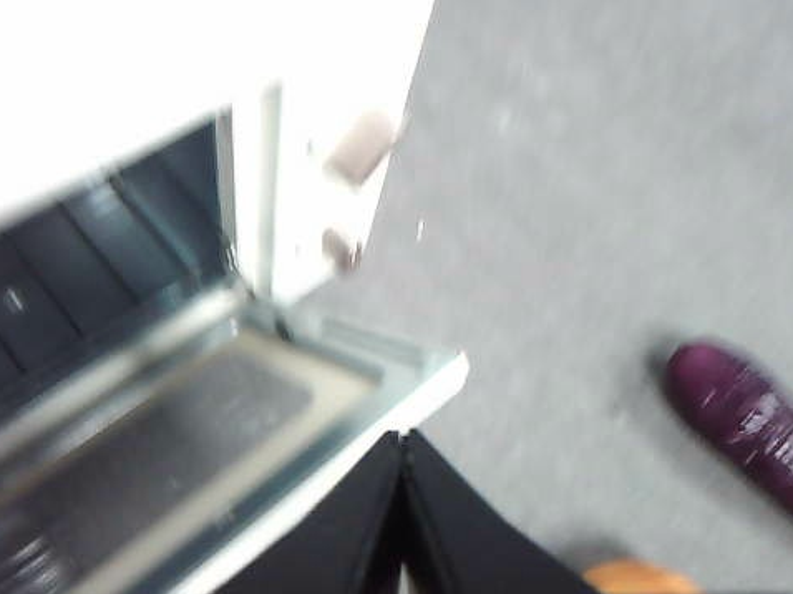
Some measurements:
Project the fingertip-to-eggplant at 785,457 vector onto the approach axis: how long is it?
Answer: approximately 23.5 centimetres
Do I correct left or right to get aligned with the potato at 641,578?
Answer: right
How far does the arm still need to advance before the fingertips are even with the potato at 641,578?
Answer: approximately 16.7 centimetres
In the image, to point at the potato at 641,578, up or down for the end effector?
Answer: down
What's the lateral misalignment of the eggplant at 785,457 relative to the jaws?
Answer: 19.8 centimetres to the right
